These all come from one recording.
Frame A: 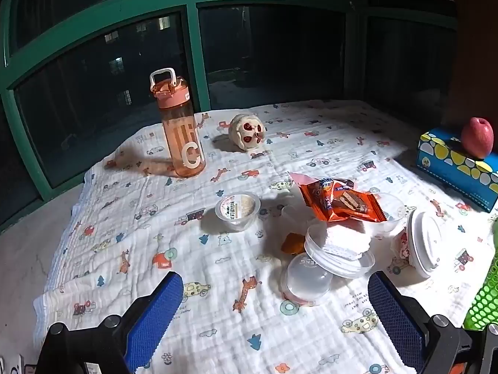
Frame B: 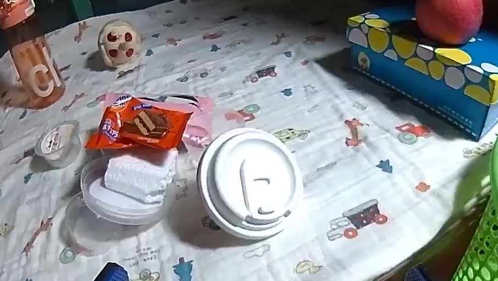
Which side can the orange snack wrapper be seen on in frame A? right
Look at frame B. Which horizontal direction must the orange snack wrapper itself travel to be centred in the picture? right
